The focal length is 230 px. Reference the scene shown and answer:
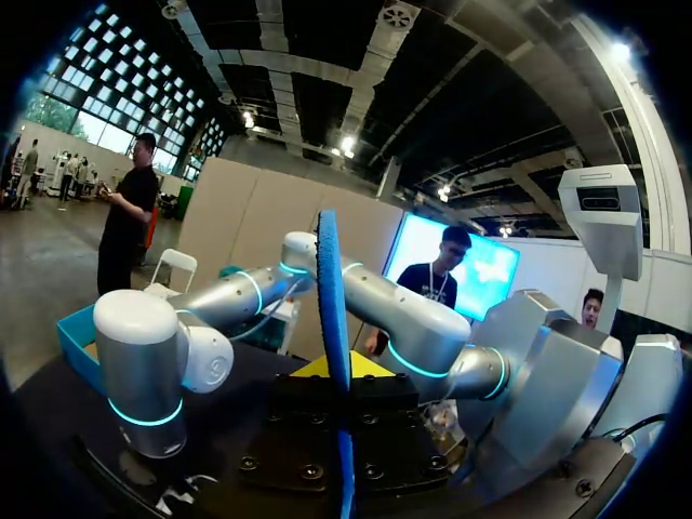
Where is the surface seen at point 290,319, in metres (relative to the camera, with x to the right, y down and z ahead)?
(-0.425, 0.431, 1.733)

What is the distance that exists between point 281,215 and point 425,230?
137.9cm

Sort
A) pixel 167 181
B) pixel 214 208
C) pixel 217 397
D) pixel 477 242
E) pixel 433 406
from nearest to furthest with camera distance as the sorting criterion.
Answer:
1. pixel 217 397
2. pixel 477 242
3. pixel 433 406
4. pixel 214 208
5. pixel 167 181

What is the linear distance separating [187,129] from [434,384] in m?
8.562

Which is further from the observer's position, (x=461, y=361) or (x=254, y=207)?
(x=254, y=207)

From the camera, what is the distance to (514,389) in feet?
1.061

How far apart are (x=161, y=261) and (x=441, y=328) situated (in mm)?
2398

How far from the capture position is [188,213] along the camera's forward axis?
2117 mm

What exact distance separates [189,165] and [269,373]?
7959 mm

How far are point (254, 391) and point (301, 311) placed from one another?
1489mm

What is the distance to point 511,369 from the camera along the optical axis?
358mm

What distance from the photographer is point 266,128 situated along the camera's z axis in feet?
20.289

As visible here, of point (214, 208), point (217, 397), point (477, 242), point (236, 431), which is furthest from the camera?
point (214, 208)

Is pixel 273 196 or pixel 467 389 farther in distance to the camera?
pixel 273 196

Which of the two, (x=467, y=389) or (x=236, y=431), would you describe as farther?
(x=236, y=431)

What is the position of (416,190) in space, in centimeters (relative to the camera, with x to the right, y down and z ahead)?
(228.2, -233.0, 668.6)

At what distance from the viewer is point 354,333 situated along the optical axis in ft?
7.316

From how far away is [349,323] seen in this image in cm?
222.6

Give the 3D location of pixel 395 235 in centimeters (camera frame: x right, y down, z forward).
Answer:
(49.1, -28.7, 216.0)

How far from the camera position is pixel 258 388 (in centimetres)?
72.3

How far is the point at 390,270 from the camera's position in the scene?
200.2 centimetres

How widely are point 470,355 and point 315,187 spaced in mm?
2108

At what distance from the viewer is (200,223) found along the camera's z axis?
2.143m
